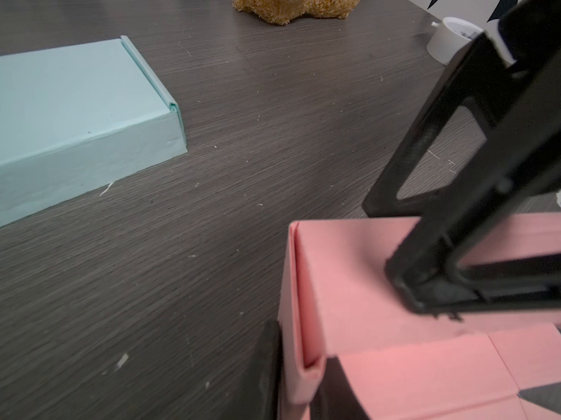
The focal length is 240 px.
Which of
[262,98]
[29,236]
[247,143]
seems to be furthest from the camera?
[262,98]

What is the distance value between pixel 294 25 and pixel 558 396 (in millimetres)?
474

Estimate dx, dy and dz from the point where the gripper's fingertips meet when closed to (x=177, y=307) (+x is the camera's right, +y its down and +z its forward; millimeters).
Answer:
(-66, 9, 54)

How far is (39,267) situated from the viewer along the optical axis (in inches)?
5.96

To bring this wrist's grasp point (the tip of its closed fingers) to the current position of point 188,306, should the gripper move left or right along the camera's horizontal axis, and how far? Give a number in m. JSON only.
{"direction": "left", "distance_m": 0.060}

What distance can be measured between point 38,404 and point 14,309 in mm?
50

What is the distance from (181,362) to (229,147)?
15.8 centimetres

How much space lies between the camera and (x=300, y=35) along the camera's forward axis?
1.153 feet

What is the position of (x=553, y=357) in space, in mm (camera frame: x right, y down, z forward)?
(187, 95, 155)

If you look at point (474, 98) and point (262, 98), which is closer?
point (474, 98)

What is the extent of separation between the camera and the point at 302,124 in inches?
9.81

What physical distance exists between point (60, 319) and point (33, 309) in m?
0.016

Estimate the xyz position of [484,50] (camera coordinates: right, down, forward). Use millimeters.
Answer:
(77, -56, 83)

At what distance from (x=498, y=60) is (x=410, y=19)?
1.727 ft

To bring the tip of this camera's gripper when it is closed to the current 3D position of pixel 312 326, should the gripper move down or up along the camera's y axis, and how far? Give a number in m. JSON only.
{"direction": "up", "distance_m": 0.020}

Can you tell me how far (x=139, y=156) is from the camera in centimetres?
18.5

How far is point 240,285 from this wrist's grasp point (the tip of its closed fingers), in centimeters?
7.2

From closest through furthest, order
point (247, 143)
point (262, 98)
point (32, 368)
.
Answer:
point (32, 368)
point (247, 143)
point (262, 98)

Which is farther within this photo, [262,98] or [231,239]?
[262,98]

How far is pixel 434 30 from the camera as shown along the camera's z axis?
0.455 metres

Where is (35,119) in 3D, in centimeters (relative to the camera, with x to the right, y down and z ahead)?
(-15.4, -5.4, 15.4)

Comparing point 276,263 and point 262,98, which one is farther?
point 262,98

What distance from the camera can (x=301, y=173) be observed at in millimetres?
216

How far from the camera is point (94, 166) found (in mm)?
169

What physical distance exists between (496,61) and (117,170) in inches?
8.94

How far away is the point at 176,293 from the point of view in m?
0.154

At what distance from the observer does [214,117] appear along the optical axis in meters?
0.236
